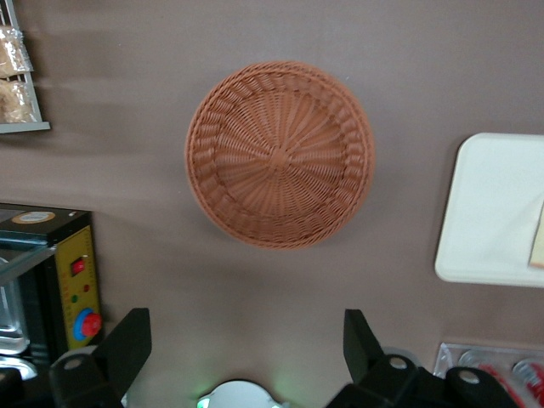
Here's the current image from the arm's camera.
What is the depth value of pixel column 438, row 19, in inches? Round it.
Approximately 19 inches.
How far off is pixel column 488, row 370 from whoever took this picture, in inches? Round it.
Approximately 25 inches.
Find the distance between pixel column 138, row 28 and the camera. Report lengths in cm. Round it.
Approximately 51 centimeters.
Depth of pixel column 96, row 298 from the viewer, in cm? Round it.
Approximately 65 centimeters.
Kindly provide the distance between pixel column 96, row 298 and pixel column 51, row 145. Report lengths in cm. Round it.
Approximately 30 centimeters.
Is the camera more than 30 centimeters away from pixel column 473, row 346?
Yes.
